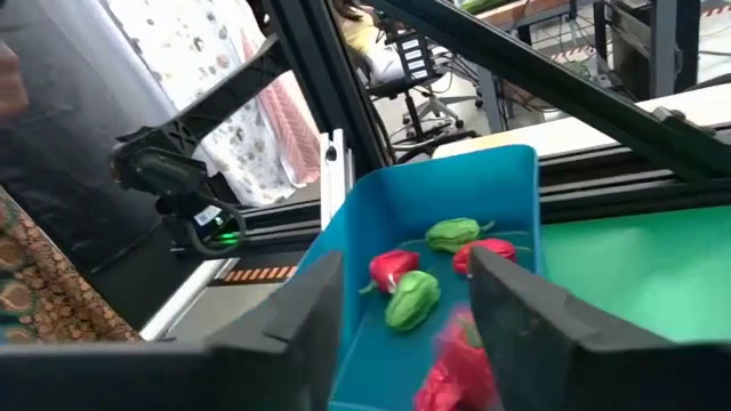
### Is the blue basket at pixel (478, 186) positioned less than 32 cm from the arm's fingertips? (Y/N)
Y

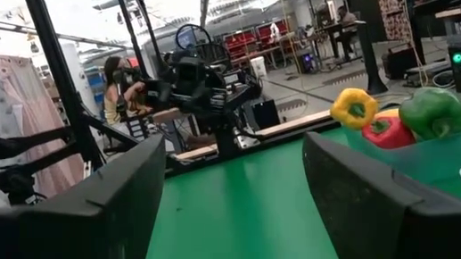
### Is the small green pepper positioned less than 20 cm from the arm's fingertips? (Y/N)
N

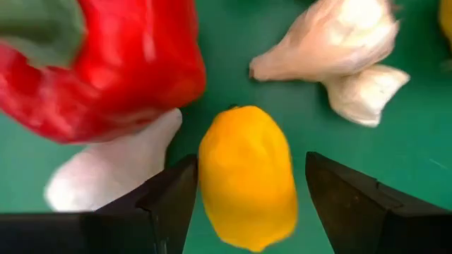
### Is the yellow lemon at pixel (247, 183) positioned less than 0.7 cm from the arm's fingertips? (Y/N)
N

